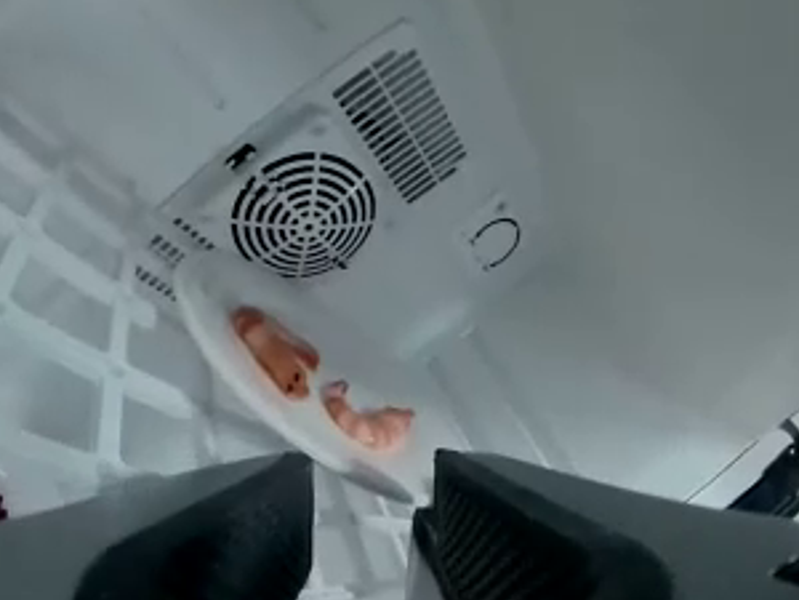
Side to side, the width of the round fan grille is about 0.078 m.
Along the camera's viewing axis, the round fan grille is 0.208 m out.
